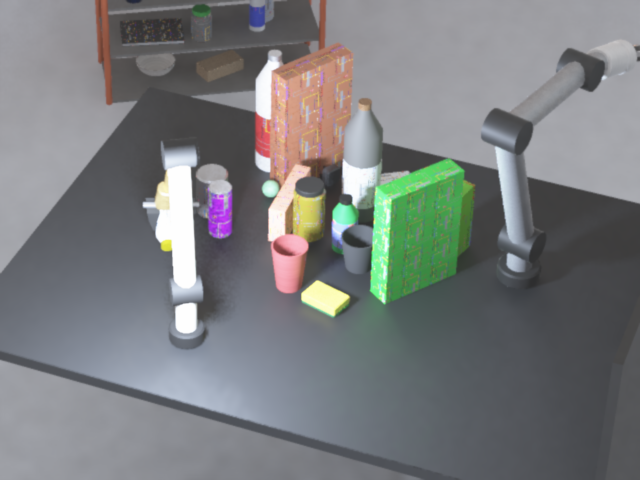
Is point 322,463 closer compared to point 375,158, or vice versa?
point 375,158

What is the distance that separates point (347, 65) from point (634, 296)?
84.9 cm

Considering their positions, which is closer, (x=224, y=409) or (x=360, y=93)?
(x=224, y=409)

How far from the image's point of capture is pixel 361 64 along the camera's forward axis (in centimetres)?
657.4

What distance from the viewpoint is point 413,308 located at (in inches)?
177.41

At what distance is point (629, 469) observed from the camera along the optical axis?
14.274 ft

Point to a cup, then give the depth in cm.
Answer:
(358, 248), 453.4 cm

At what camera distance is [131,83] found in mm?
6442

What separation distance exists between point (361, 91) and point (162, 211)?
1986mm

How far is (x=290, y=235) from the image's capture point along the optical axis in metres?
4.52

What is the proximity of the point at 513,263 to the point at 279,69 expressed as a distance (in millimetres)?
694

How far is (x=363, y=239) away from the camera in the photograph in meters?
4.61

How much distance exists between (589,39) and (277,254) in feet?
8.38

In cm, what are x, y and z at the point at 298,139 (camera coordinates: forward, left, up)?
(475.8, 5.0, 23.4)

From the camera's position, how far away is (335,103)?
477.6 cm

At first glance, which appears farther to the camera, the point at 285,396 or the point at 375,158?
the point at 375,158

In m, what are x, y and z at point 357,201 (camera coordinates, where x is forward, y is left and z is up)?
(4.705, -0.086, 0.089)

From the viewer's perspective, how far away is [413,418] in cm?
423.1
